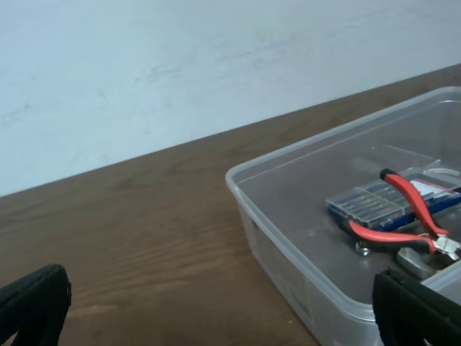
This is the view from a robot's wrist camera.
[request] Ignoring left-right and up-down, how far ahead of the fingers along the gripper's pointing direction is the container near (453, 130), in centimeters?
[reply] 29.3 centimeters
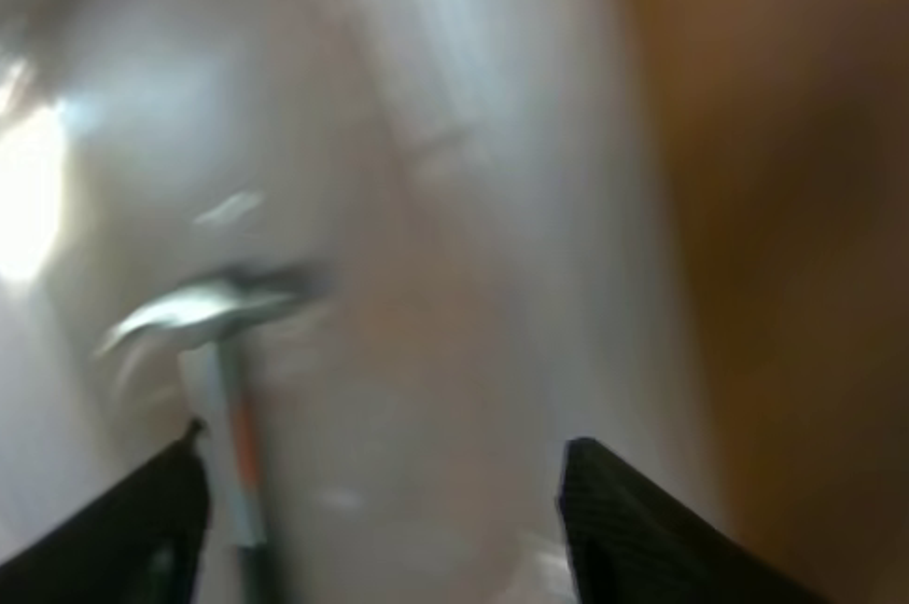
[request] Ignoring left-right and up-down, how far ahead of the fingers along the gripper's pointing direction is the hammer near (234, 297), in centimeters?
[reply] 13.1 centimeters
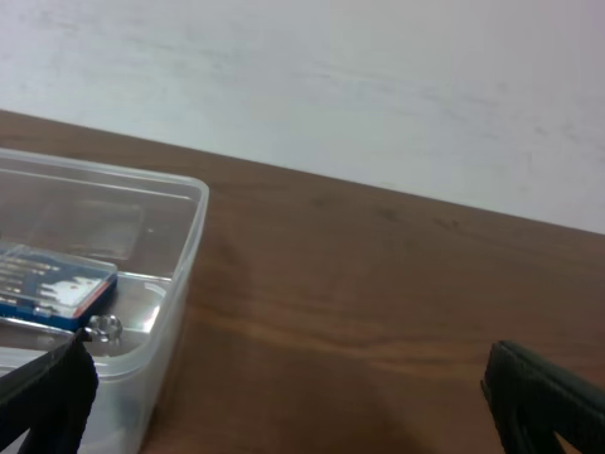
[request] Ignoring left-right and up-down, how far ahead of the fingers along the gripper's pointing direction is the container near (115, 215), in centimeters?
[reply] 23.9 centimeters
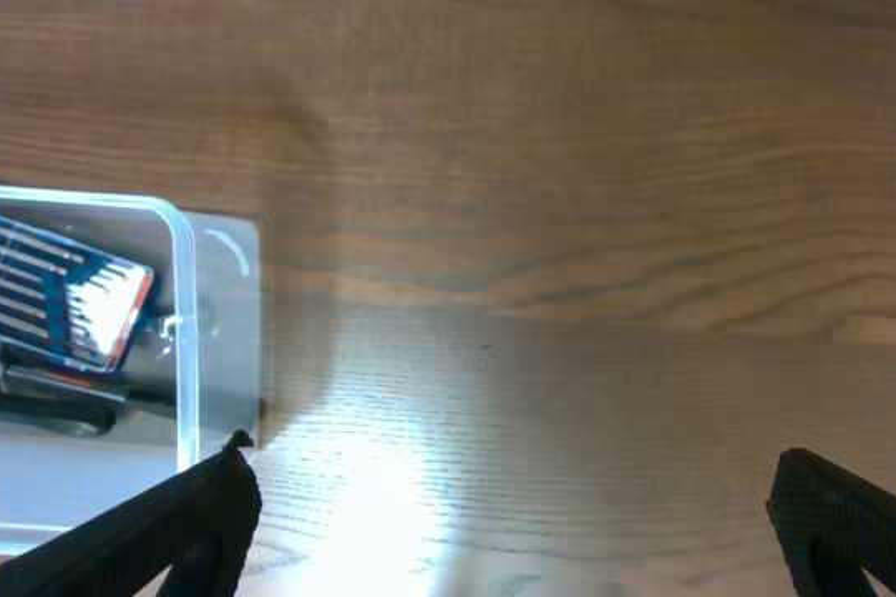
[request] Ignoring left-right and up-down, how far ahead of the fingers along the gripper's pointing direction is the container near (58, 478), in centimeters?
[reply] 21.4 centimeters
